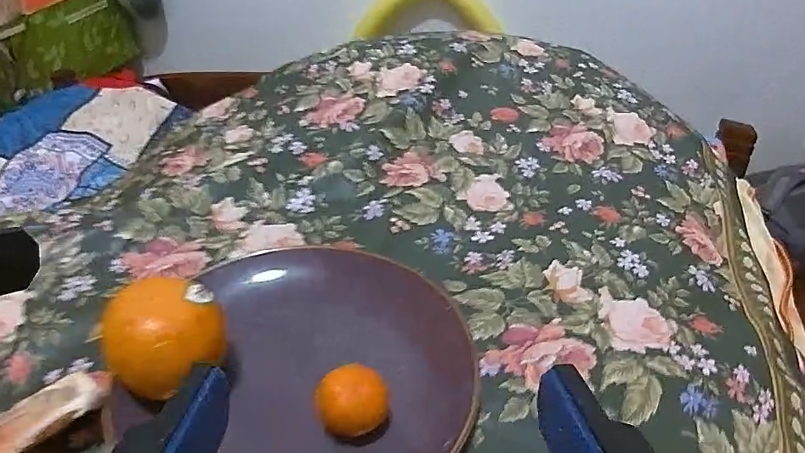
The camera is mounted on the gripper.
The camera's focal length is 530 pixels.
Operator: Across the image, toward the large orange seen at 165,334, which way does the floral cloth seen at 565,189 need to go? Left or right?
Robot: left
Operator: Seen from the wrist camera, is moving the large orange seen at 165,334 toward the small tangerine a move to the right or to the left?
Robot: right
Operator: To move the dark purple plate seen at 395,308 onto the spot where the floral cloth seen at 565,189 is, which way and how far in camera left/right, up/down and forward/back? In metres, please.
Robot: right by 0.151 metres, up by 0.084 metres, forward by 0.132 metres
